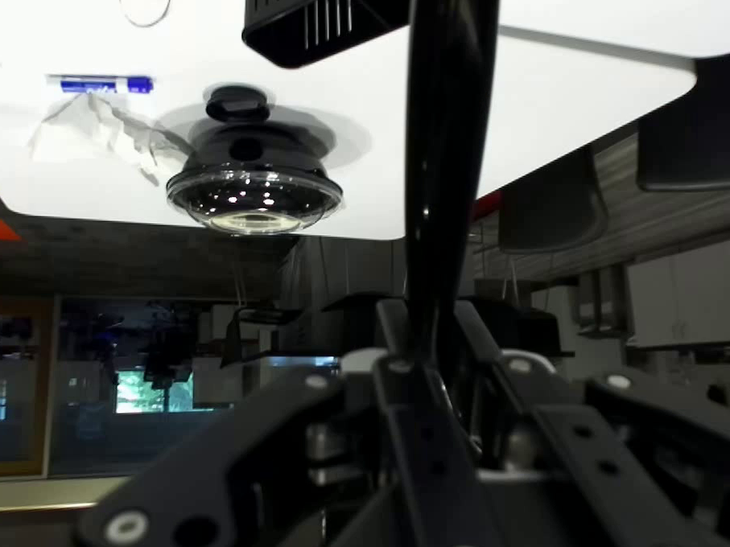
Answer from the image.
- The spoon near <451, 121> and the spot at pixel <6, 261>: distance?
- Approx. 5.53 meters
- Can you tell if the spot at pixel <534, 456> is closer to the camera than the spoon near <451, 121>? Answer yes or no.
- Yes
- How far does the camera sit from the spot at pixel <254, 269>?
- Approx. 5.26 meters
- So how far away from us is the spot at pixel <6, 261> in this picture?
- Approx. 4.75 meters
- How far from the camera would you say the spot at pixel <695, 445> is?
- Approx. 0.11 meters
